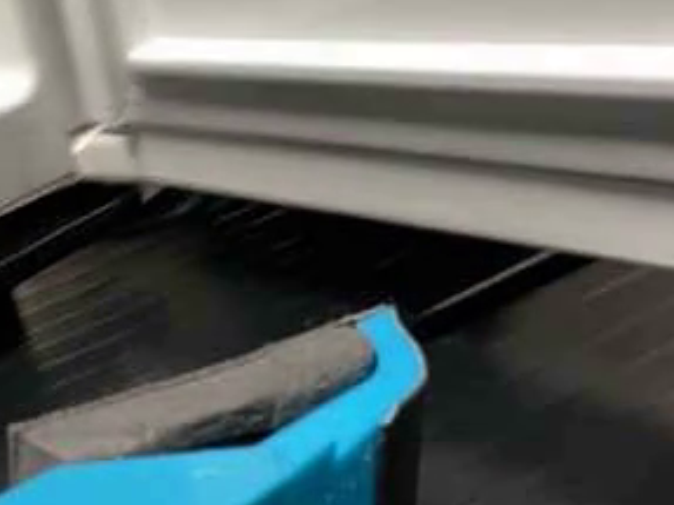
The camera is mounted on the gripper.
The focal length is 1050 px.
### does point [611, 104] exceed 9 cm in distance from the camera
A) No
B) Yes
B

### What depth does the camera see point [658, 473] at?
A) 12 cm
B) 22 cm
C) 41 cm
B

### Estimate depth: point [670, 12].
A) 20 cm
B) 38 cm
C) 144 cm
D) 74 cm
A

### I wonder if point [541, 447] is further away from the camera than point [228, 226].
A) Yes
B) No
B

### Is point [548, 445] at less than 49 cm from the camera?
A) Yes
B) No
A

